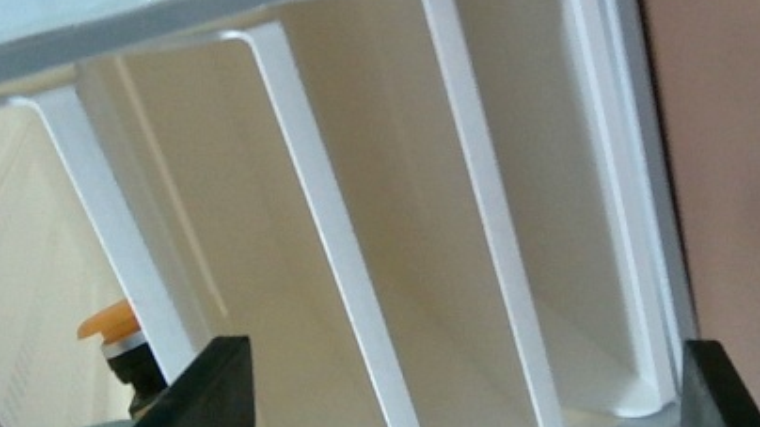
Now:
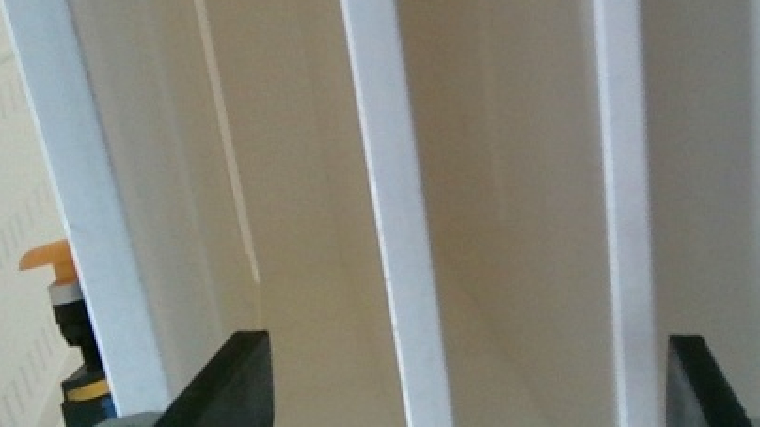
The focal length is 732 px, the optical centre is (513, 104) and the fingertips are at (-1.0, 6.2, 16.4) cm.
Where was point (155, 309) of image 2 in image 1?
[193, 345]
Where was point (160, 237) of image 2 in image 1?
[183, 298]
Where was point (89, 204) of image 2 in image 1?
[141, 283]
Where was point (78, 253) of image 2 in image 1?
[142, 320]
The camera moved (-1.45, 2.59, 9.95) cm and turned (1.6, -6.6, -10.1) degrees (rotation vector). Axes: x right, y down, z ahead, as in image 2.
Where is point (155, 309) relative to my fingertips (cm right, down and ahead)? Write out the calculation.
Match in image 1: (193, 345)
Lens distortion: small
Without the rotation = (193, 345) rotated by (-1.6, 6.6, 10.1) degrees = (249, 306)
Disparity in x = 249 − 155 = 94 px
Pixels from centre = 249 − 513 = -264 px
Depth = (focal length × move right − pixels from centre × move ahead) / disparity = (732 × (-1.45) − (-264) × 9.95) / 94 = (-1061.4 − (-2626.8)) / 94 = 1565.4 / 94 = 16.7 cm
Right of the camera = (x − centre x) × depth / focal length = (155 − 513) × 16.7 / 732 = -8.2 cm
Down from the camera = (y − centre y) × depth / focal length = (309 − 104) × 16.7 / 732 = 4.7 cm
Offset = (right, down, depth) − fingertips = (-8.2, 4.7, 16.7) − (-1.0, 6.2, 16.4) = (-7.2, -1.5, 0.3) cm
Between the fingers? no
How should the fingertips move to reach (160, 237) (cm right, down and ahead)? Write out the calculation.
Match in image 1: (183, 298)
Lens distortion: small
Without the rotation = (183, 298) rotated by (-1.6, 6.6, 10.1) degrees = (249, 259)
Disparity in x = 249 − 160 = 89 px
Pixels from centre = 249 − 513 = -264 px
Depth = (focal length × move right − pixels from centre × move ahead) / disparity = (732 × (-1.45) − (-264) × 9.95) / 89 = (-1061.4 − (-2626.8)) / 89 = 1565.4 / 89 = 17.6 cm
Right of the camera ≈ -8.6 cm
Down from the camera ≈ 3.3 cm
Offset = (right, down, depth) − fingertips = (-8.6, 3.3, 17.6) − (-1.0, 6.2, 16.4) = (-7.6, -2.9, 1.2) cm
Between the fingers? no
